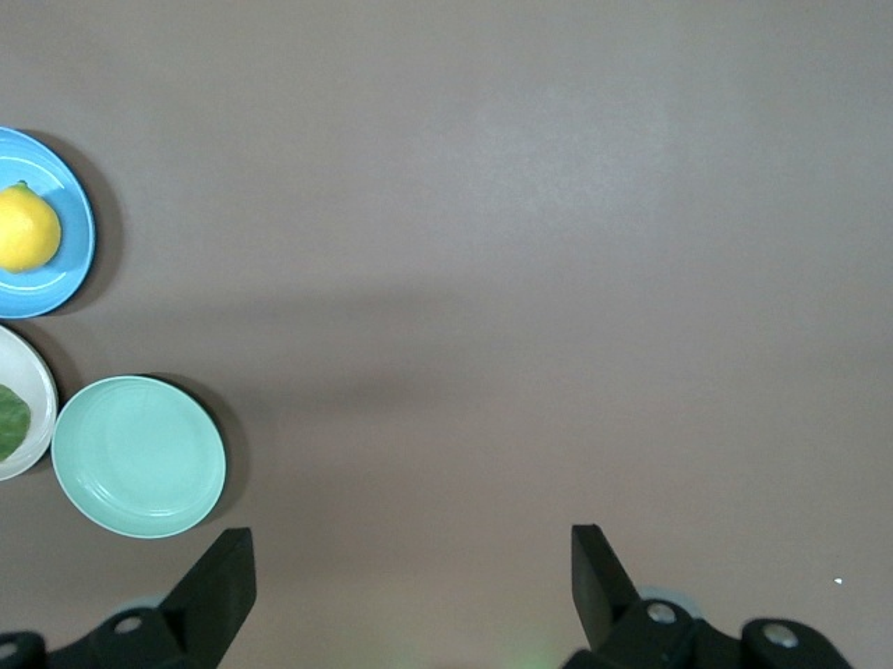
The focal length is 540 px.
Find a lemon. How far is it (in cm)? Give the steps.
Location: (25, 227)
Edges: (31, 190), (31, 269)
Size in pixels = 269 - 190 = 79 px
Actual size ~ 8.0 cm
Distance from the camera = focal length * actual size / size in pixels = 540 * 8.0 / 79 = 54.7 cm
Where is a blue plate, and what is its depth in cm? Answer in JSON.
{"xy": [73, 265], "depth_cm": 57.7}
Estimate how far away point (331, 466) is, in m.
0.63
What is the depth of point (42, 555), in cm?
67.1
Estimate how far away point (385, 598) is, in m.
0.67
